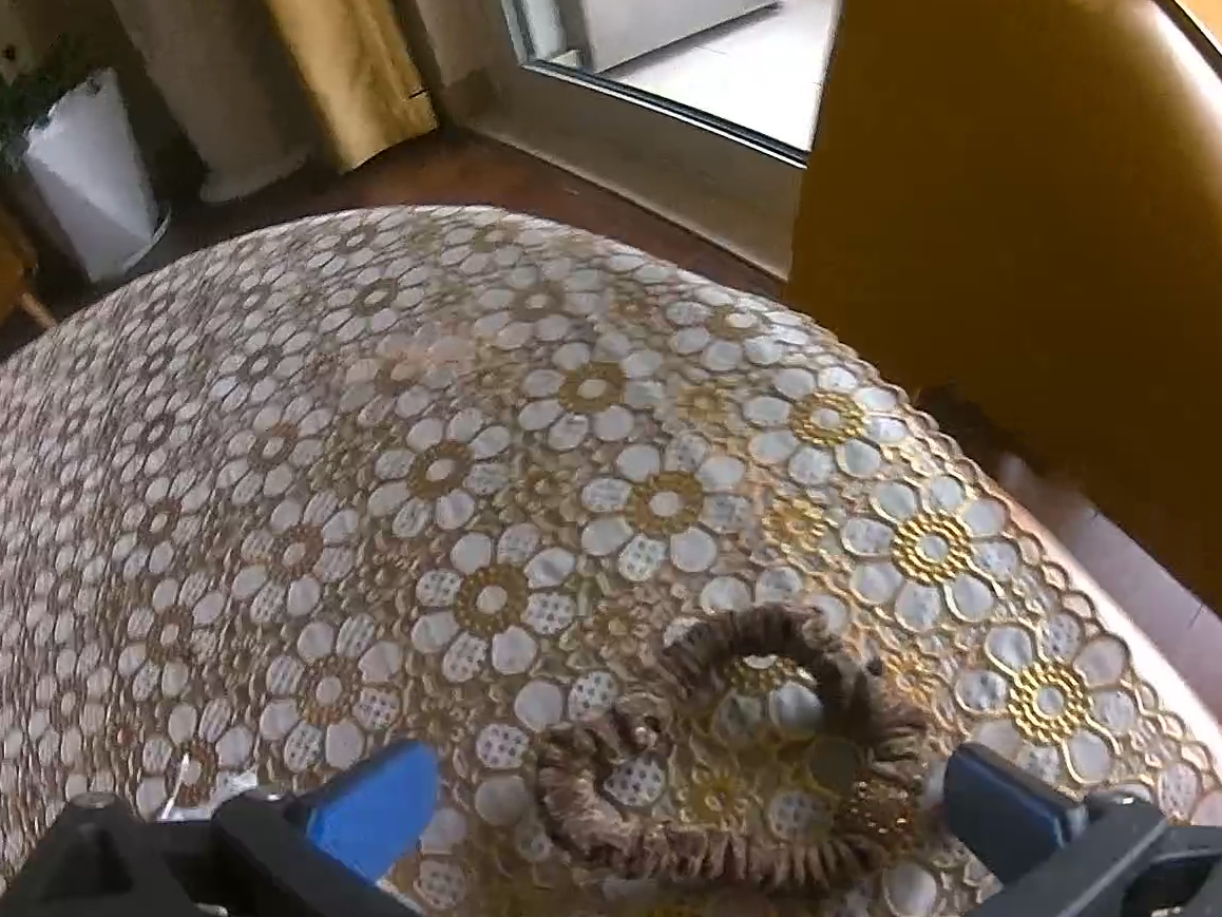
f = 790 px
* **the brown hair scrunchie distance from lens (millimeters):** 147
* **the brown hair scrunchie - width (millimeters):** 73
